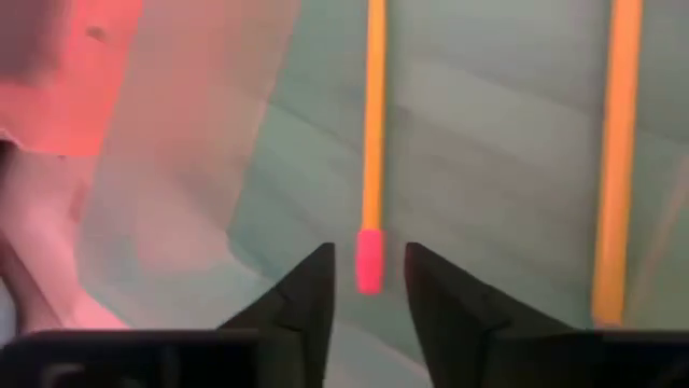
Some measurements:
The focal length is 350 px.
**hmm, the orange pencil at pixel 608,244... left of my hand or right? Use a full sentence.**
Horizontally, the orange pencil at pixel 608,244 is offset from the gripper to the right.

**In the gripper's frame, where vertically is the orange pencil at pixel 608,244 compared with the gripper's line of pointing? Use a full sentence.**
From the hand camera's perspective, the orange pencil at pixel 608,244 is offset from the gripper centerline by 0.2 in up.

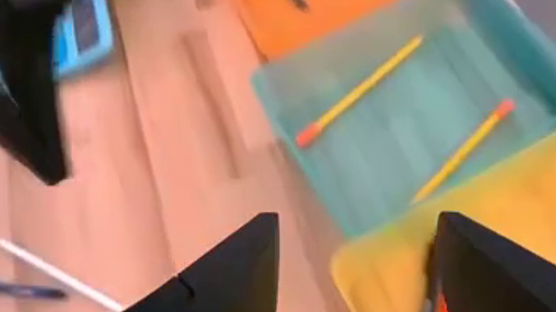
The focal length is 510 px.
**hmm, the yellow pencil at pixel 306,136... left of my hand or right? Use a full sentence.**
Horizontally, the yellow pencil at pixel 306,136 is offset from the gripper to the left.

